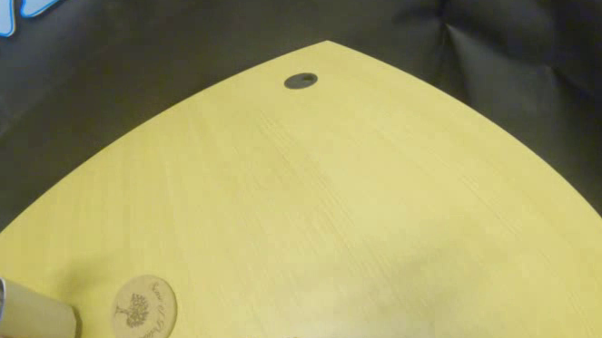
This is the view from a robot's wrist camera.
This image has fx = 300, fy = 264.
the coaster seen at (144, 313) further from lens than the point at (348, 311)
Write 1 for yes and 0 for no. 1
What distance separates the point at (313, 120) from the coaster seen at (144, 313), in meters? approx. 0.355 meters
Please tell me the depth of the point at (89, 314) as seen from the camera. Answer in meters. approx. 0.261 meters
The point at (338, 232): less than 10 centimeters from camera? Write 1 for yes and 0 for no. 0
